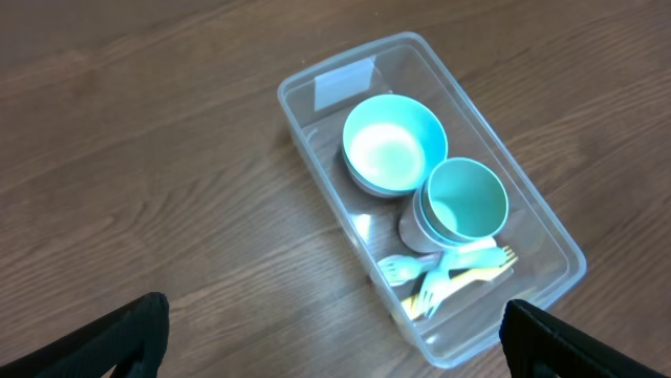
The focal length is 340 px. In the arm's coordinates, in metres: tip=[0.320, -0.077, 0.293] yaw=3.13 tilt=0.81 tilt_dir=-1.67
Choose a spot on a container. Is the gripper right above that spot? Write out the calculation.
Container: pixel (390, 66)
Going straight down, the gripper lands at: (310, 312)
Gap right in the image ≈ 0.089 m
Gap up in the image ≈ 0.290 m
Image right, in the arm's axes = (cos(yaw), sin(yaw)) = (cos(3.13), sin(3.13)) = (-1.000, 0.012)
Image up, in the arm's axes = (-sin(yaw), cos(yaw)) = (-0.012, -1.000)
Move = gap right × image right + gap up × image up = 0.089 × (-1.000, 0.012) + 0.290 × (-0.012, -1.000) = (-0.092, -0.289) m
New position = tip + move = (0.320, -0.077) + (-0.092, -0.289) = (0.228, -0.366) m
Distance to move = √((-0.092)² + (-0.289)²) = 0.303 m
Lined up (within 0.02 m)? 0.303 ≥ 0.02, so no
